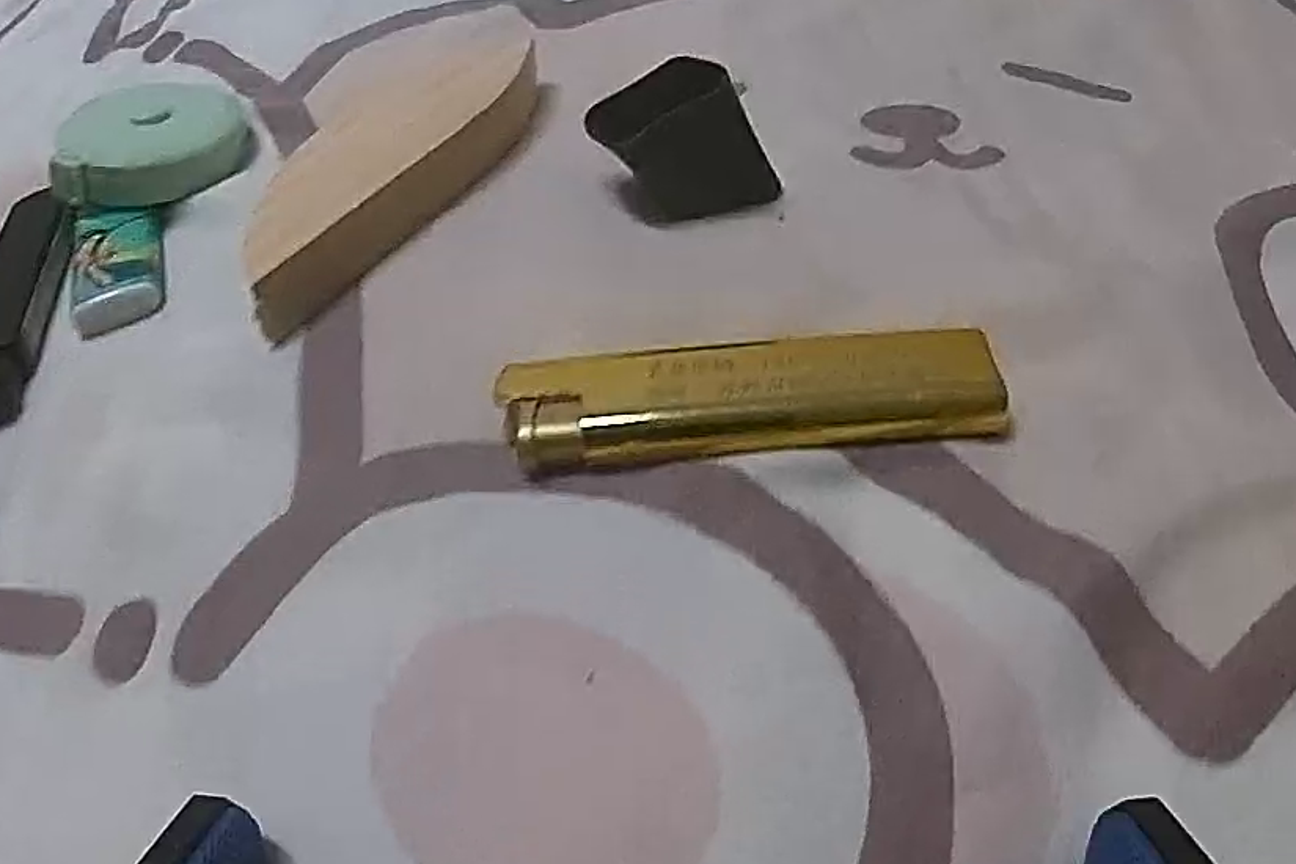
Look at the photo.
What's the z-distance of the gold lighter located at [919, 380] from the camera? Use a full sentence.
From where the picture was taken, the gold lighter located at [919, 380] is about 14.3 centimetres away.
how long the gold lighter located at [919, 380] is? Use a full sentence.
Judging from the image, the gold lighter located at [919, 380] is about 7.6 centimetres long.
